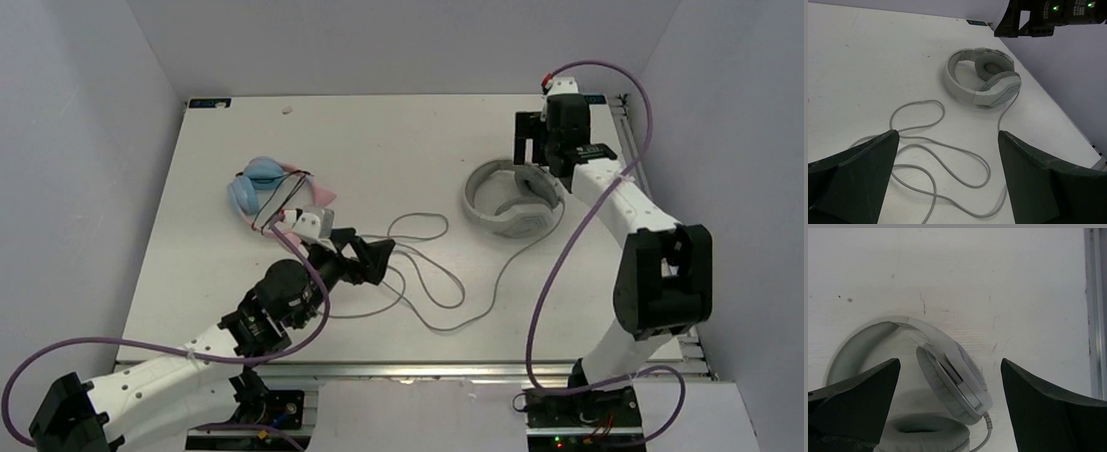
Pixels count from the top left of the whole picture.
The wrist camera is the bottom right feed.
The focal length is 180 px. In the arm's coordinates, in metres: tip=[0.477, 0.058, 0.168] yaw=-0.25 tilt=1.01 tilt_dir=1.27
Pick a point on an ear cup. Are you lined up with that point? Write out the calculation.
Ear cup: pixel (949, 373)
Spot straight below the gripper: (948, 363)
Offset right in the image: about 0.001 m
Offset up in the image: about -0.010 m
Image right, in the arm's axes = (cos(yaw), sin(yaw)) = (cos(-0.25), sin(-0.25)) = (0.969, -0.247)
Image up, in the arm's axes = (-sin(yaw), cos(yaw)) = (0.247, 0.969)
Move = offset right * image right + offset up * image up = 0.001 * (0.969, -0.247) + (-0.010) * (0.247, 0.969) = (-0.002, -0.010) m
Goal = tip + move = (0.477, 0.058) + (-0.002, -0.010) = (0.475, 0.048) m
Distance to move = sqrt((-0.002)^2 + (-0.010)^2) = 0.010 m
Lined up (within 0.02 m)? 0.010 < 0.02, so yes
